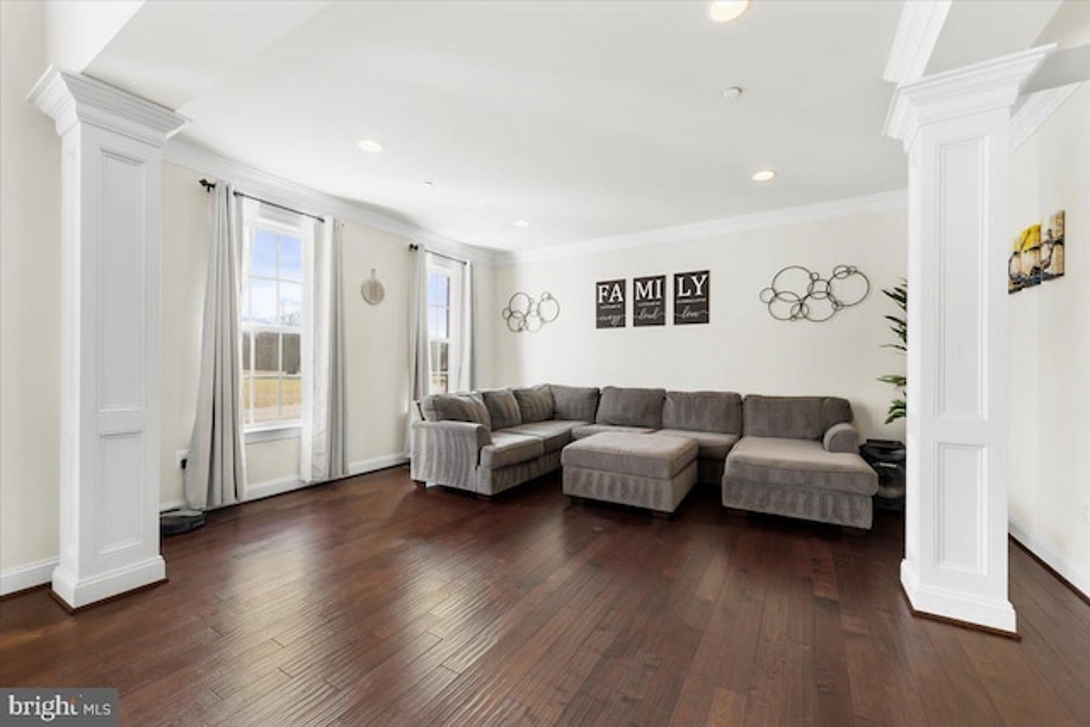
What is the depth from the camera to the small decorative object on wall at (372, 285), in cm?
461.5
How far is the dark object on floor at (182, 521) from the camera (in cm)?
298.4
